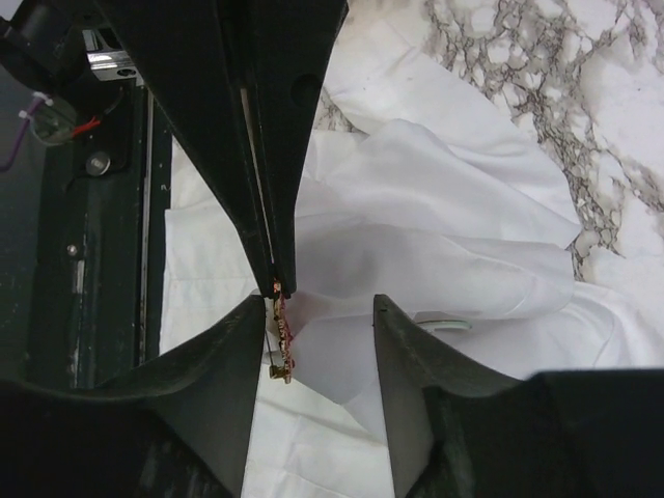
<question>Tell me if the spot at pixel (513, 32) is beyond 67 centimeters from the camera. True or false?</question>
<answer>False</answer>
<question>What's the depth to the spot at pixel (195, 410), in cm? A rough figure will do.</question>
<answer>Estimated at 8 centimeters.</answer>
<question>So how far away from us is the spot at pixel (281, 208) in this picture, in cm? A rough figure will do.</question>
<answer>Roughly 12 centimeters from the viewpoint.</answer>
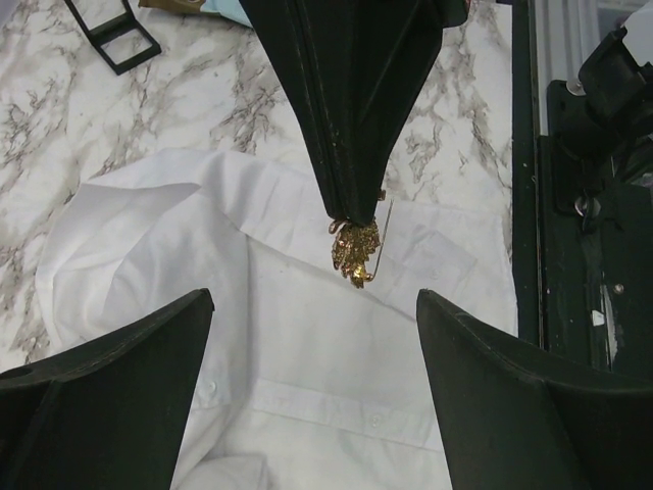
<question>Tell me if the spot at pixel (390, 303) is beyond 70 centimeters from the camera. True or false?</question>
<answer>False</answer>
<question>What's the depth to the spot at pixel (49, 102), in cm? A rough figure will do.</question>
<answer>Estimated at 50 centimeters.</answer>
<question>So how far away from us is the spot at pixel (592, 97) in this picture, in cm? A rough figure will do.</question>
<answer>Roughly 41 centimeters from the viewpoint.</answer>
